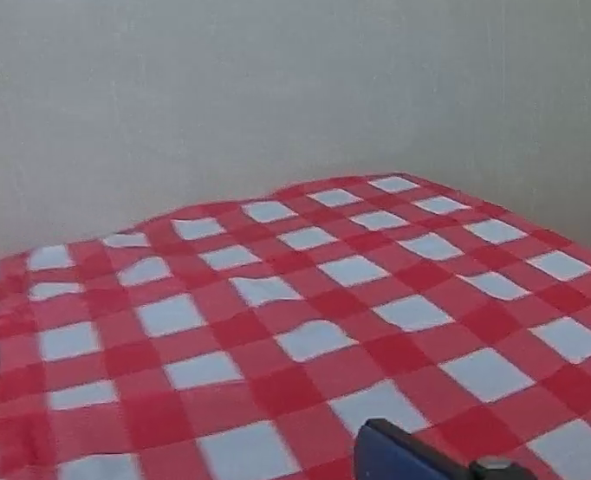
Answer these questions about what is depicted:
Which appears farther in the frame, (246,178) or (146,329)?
(246,178)

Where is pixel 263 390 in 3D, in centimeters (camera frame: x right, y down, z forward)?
(-1.3, 6.4, 27.2)

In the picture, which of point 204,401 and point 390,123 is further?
point 390,123

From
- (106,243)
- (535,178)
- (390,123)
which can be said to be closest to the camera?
(106,243)

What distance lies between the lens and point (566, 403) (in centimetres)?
24.5

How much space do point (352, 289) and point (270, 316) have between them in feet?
0.169

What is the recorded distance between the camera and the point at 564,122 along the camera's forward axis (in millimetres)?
653

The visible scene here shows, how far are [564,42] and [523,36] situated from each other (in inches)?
2.51

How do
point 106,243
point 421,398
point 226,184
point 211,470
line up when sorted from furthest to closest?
point 226,184
point 106,243
point 421,398
point 211,470

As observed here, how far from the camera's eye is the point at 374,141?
1.838 ft

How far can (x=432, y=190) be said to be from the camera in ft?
1.672

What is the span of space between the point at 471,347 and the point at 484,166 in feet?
1.200

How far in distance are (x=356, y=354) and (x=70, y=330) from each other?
5.99 inches

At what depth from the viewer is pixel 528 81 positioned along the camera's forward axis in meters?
0.617

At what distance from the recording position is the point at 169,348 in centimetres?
30.8

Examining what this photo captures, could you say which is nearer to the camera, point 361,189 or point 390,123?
point 361,189

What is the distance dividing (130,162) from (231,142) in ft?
0.271

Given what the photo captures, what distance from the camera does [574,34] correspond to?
0.629 m

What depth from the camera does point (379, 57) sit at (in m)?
0.541

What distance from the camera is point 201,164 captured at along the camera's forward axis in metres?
0.502

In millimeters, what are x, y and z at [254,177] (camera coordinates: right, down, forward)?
(-33, -51, 524)

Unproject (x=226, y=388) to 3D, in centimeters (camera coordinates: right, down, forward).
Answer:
(-2.9, 6.4, 27.5)

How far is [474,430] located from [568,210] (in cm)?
52.5
